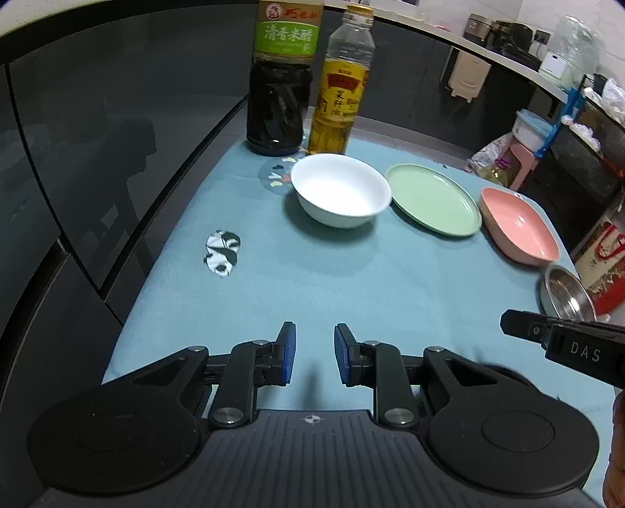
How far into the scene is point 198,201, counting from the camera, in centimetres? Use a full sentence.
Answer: Point 198,201 has a depth from the camera of 30.8 centimetres.
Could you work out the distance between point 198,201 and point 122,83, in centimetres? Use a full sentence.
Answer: From point 198,201 to point 122,83 it is 18.6 centimetres.
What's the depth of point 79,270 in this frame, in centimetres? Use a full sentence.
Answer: The range from the camera to point 79,270 is 26.3 centimetres.
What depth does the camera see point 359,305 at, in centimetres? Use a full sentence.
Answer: From where the picture was taken, point 359,305 is about 25.5 centimetres away.
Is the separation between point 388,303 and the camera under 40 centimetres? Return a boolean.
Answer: True
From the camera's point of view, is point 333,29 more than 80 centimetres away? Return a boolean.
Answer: True
